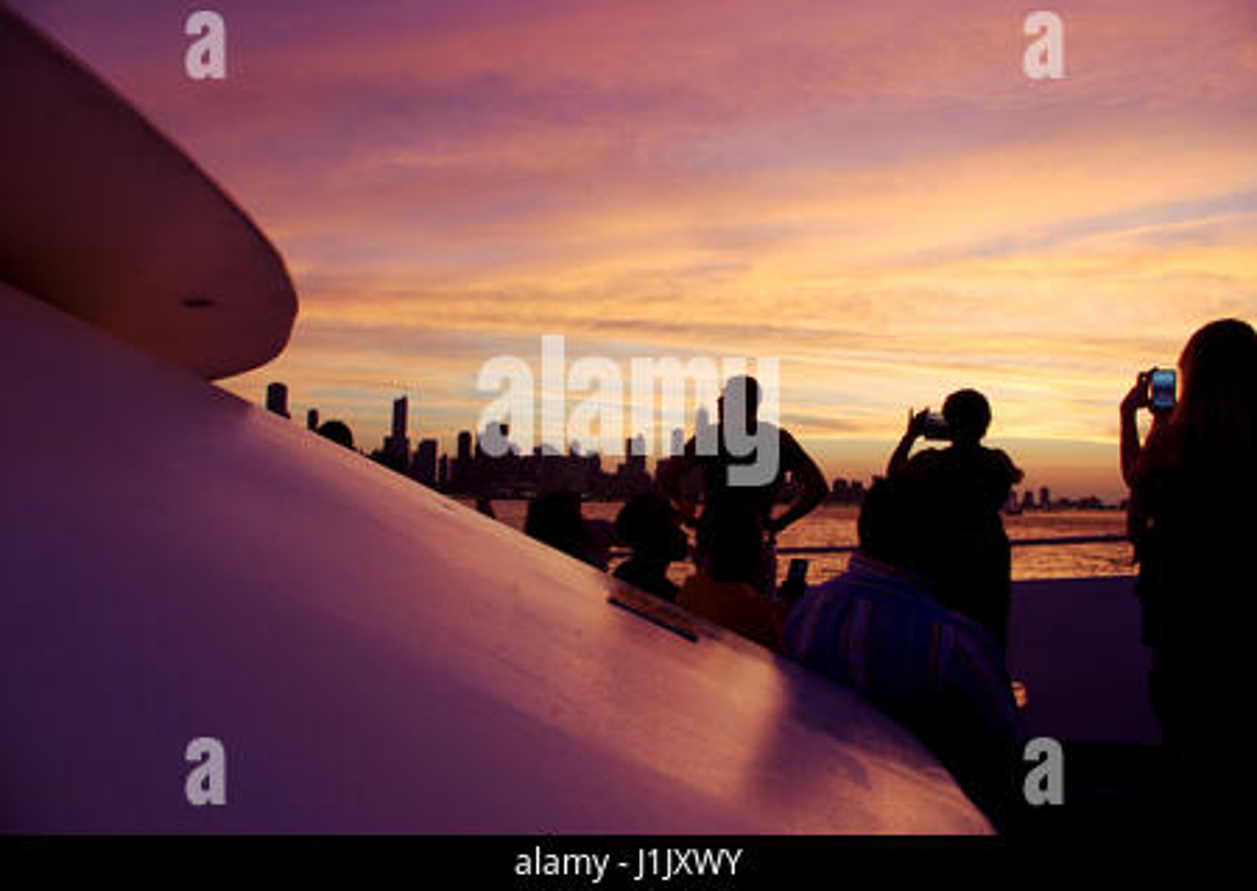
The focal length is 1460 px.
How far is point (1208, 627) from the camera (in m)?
3.90
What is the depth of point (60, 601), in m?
2.30
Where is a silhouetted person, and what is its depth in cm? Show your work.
Pixel: (914, 649)
Edges: (861, 506), (1012, 822)
Size in the image = sqrt((1012 - 861)**2 + (822 - 506)**2) = 350 px
Physical size ~ 88.0 cm
Distance from the camera = focal length * physical size / size in the image = 1460 * 88.0 / 350 = 367.1 cm
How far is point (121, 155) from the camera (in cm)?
263.3
